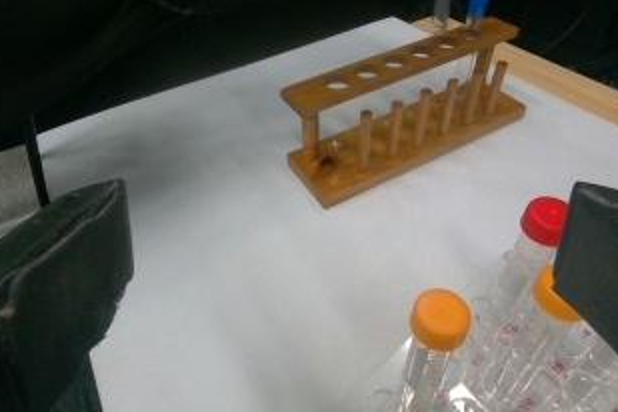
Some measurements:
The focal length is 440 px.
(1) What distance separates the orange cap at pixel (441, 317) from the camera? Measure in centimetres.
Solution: 15.9 cm
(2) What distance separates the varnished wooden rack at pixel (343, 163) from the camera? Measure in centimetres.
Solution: 38.8 cm
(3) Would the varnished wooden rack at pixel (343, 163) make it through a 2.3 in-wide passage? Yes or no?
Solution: no
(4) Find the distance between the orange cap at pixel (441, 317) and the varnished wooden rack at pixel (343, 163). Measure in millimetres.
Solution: 237 mm
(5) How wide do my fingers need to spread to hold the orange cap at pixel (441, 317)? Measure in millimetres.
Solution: 20 mm
